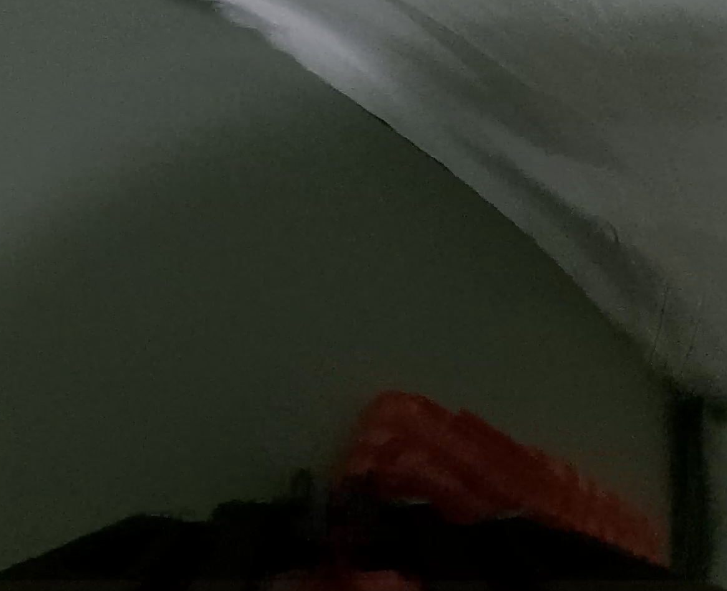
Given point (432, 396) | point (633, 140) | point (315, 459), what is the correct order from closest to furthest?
point (315, 459), point (432, 396), point (633, 140)

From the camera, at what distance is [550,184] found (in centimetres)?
30.4

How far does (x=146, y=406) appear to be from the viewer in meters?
0.139

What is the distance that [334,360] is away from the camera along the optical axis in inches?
7.41

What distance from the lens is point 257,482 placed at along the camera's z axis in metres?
0.145

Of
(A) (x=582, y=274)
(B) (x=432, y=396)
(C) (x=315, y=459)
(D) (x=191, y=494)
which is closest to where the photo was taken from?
(D) (x=191, y=494)

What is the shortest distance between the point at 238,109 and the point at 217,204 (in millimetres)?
79

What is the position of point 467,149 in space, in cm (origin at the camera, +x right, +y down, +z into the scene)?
(7.2, -10.3, 30.9)

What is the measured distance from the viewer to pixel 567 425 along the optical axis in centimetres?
25.8

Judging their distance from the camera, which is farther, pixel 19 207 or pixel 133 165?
pixel 133 165

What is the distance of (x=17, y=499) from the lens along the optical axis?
0.100m

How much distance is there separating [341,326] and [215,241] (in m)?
0.065

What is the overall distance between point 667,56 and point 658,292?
18.5cm

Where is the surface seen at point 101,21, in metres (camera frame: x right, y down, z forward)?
(-0.166, -0.190, 0.235)

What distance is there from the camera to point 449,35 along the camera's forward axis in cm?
25.7

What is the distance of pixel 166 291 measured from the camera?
165 millimetres

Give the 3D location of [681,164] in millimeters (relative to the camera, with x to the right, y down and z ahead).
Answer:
(212, -95, 252)

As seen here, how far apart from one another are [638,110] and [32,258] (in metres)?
0.330

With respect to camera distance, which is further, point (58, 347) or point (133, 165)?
point (133, 165)

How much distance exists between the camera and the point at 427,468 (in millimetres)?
176

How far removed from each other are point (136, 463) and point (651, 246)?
345 mm

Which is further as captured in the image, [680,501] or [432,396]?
[680,501]

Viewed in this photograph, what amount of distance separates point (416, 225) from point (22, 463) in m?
0.230
